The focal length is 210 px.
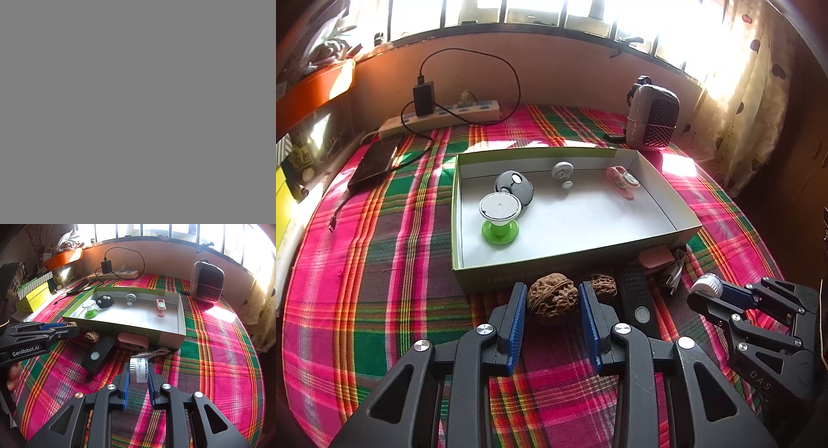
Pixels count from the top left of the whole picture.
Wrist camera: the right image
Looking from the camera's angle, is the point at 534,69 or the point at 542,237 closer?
the point at 542,237

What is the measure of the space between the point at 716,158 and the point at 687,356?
2.728ft

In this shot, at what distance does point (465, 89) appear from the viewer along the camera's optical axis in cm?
38.5

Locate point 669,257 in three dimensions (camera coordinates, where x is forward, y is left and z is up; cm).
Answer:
(17.4, -10.8, -2.2)

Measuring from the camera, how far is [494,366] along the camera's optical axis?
0.065m

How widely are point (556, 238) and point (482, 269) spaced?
0.278 feet

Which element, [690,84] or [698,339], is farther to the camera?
[690,84]

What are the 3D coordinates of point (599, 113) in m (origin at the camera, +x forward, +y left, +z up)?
(0.495, -0.127, 0.325)

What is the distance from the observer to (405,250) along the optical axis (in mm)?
162

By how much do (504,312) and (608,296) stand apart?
7.9 centimetres

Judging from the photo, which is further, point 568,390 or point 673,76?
point 673,76

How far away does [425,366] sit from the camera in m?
0.054

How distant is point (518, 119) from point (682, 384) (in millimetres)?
452

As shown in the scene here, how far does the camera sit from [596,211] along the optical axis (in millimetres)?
226

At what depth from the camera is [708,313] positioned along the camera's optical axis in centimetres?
12.0

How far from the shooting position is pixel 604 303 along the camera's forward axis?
0.143 m

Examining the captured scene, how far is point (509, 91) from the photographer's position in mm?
425
